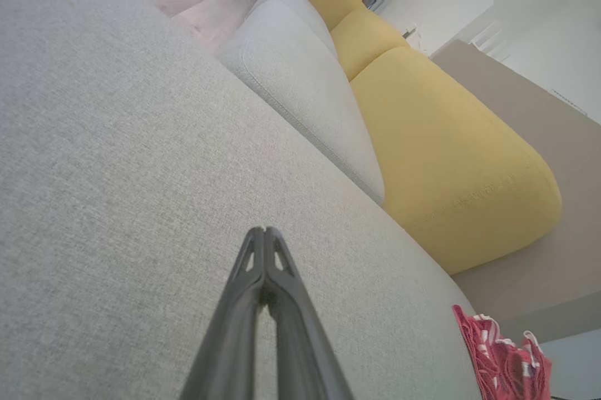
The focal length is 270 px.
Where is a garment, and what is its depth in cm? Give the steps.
Pixel: (502, 361)
Edges: (473, 362), (537, 341)
Apparent size = sqrt((537 - 473)^2 + (362 - 341)^2) = 67 px
Physical size: about 10.6 cm
Depth = focal length * physical size / apparent size = 270 * 10.6 / 67 = 42.7 cm
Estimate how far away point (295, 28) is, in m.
1.02
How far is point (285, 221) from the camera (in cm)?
26.4
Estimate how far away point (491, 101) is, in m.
1.11
